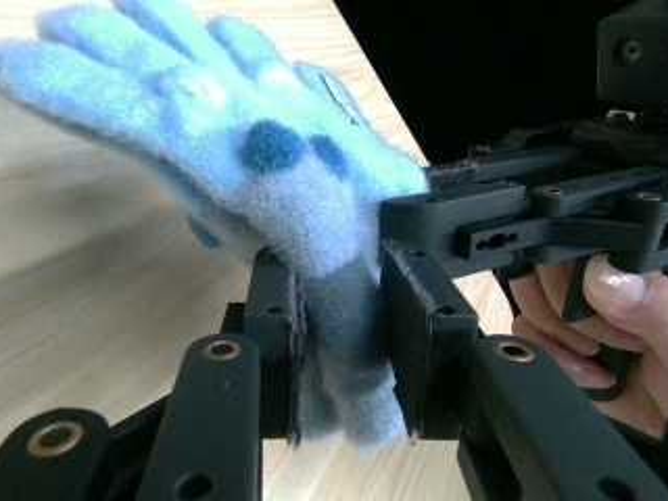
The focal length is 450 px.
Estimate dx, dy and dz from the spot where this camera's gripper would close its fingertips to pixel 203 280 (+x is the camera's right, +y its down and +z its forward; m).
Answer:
(-0.052, 0.004, 0.061)

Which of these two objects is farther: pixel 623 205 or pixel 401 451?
pixel 401 451

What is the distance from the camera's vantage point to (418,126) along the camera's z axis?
0.500 meters

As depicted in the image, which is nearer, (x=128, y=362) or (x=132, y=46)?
(x=132, y=46)

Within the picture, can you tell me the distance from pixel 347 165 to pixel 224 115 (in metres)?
0.031

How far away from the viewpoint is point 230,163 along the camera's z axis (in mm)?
84

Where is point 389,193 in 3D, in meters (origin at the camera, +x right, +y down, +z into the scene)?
(0.013, -0.014, 0.111)

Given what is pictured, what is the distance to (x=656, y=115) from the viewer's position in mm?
167

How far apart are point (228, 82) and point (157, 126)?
0.021 m

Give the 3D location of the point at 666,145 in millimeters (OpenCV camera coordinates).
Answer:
(104, -33, 149)

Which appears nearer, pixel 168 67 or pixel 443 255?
pixel 168 67

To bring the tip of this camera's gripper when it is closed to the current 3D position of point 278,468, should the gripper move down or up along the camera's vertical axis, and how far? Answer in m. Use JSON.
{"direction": "down", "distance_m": 0.074}

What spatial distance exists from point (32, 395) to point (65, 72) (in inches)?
3.42

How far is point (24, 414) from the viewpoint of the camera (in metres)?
0.112

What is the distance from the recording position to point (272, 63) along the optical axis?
104mm

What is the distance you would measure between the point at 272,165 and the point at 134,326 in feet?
0.295

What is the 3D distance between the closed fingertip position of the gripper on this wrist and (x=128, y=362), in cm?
7.6

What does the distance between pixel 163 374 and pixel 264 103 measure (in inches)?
3.85

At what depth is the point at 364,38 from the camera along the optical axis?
464 millimetres

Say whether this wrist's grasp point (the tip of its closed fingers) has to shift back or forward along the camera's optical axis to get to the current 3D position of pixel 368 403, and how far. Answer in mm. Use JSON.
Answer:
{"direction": "back", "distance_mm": 23}

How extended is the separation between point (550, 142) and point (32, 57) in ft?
0.561

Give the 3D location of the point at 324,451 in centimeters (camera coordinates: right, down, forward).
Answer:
(-0.4, 8.4, 18.9)

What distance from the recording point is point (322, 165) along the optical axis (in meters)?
0.099

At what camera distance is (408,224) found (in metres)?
0.104

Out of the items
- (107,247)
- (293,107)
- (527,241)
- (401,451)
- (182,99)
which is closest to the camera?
(182,99)

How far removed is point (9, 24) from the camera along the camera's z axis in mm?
150

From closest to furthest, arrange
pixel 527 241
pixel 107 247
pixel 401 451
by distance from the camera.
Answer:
pixel 527 241, pixel 107 247, pixel 401 451
